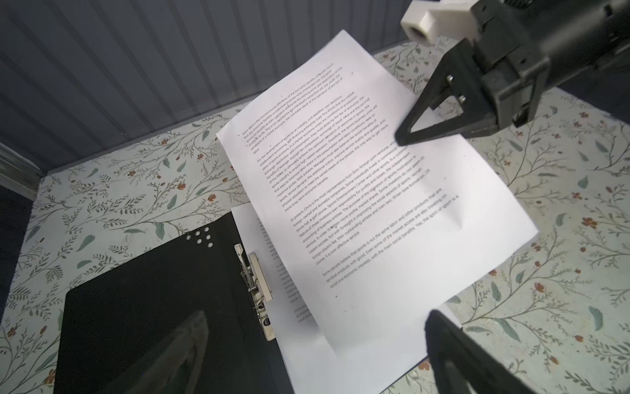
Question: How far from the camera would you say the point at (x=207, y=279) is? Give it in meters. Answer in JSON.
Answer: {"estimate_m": 0.332}

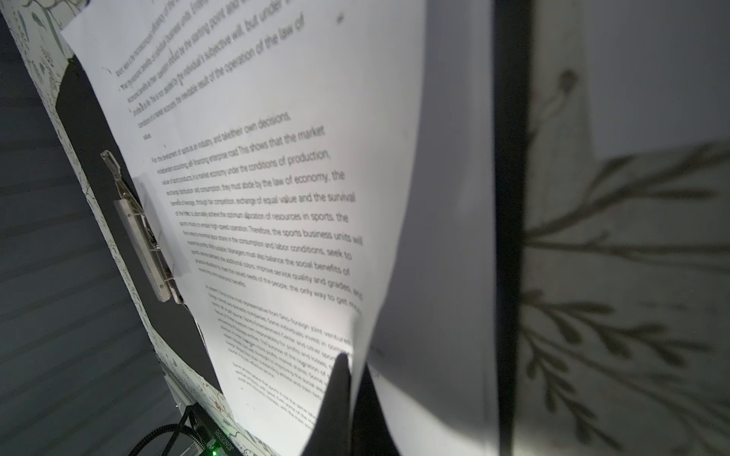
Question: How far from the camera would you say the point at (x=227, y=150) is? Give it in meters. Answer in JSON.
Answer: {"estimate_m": 0.099}

